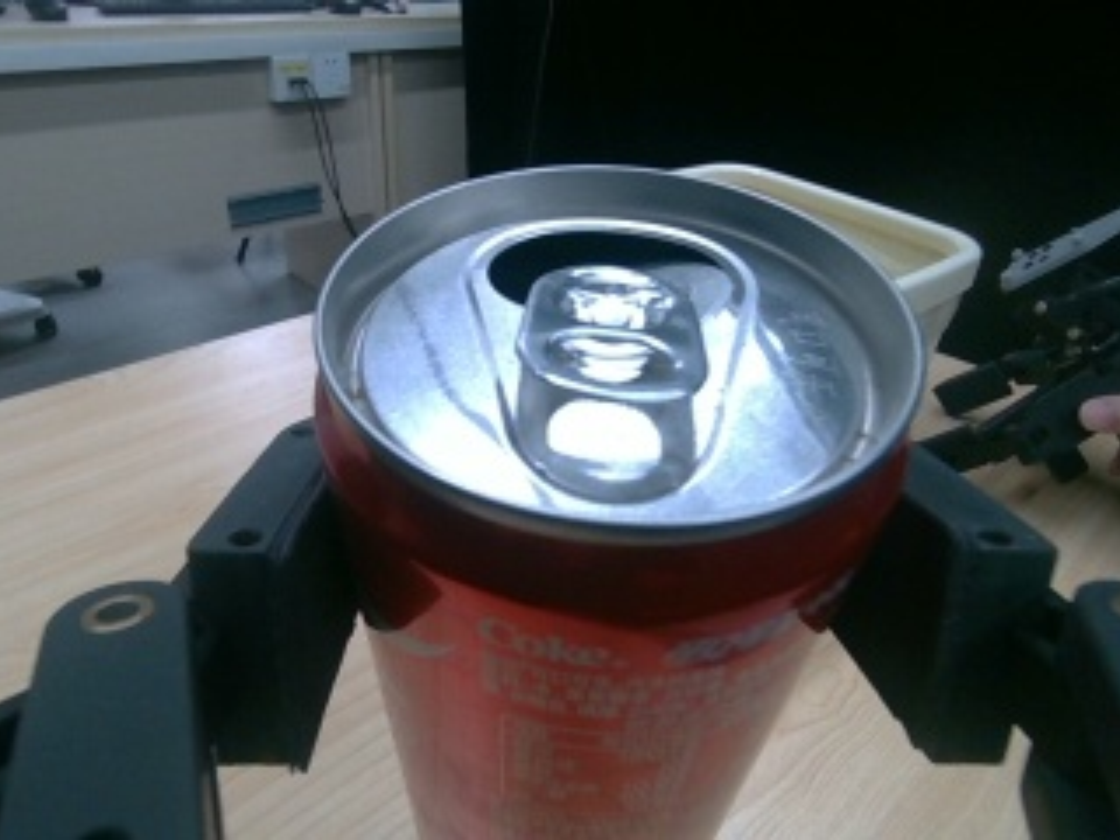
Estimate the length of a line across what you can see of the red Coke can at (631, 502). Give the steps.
Actual span ≈ 5.1 cm
Opposite edges: (341, 502), (894, 502)
Span in pixels = 894 − 341 = 553 px
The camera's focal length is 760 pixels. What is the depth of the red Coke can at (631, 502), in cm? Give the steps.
Depth = focal length × actual span ÷ span in pixels = 760 × 5.1 ÷ 553 = 7.0 cm
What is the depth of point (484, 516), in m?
0.060
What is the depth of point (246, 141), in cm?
152.7
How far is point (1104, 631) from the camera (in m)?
0.059
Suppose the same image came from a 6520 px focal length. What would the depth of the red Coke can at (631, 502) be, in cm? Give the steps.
Depth = focal length × actual span ÷ span in pixels = 6520 × 5.1 ÷ 553 = 60.1 cm
